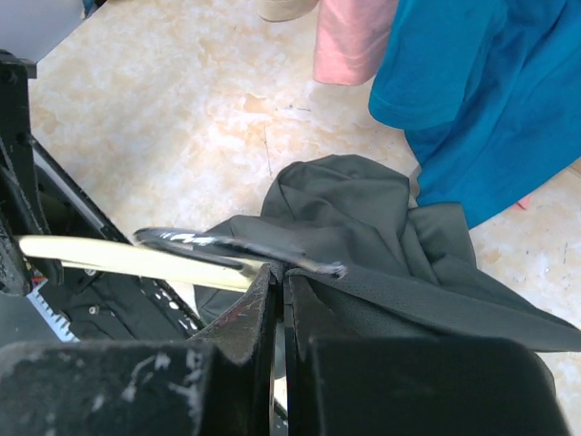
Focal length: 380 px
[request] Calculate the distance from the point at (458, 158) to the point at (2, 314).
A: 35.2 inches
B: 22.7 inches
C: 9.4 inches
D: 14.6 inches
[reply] B
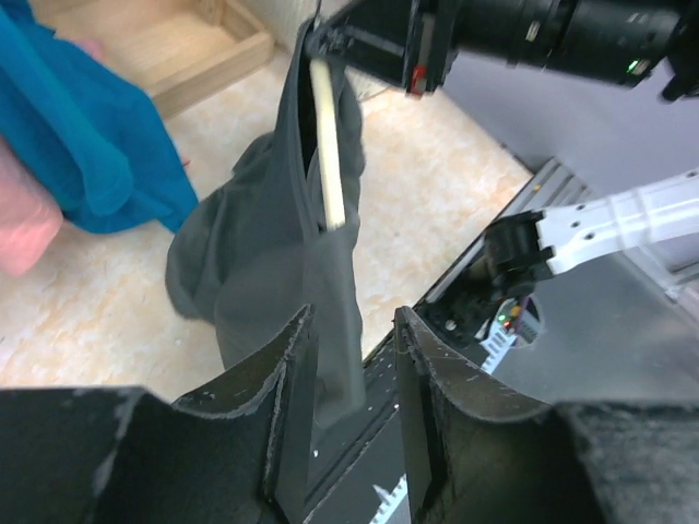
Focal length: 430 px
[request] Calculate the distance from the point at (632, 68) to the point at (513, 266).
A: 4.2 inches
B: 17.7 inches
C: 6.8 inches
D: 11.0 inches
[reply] D
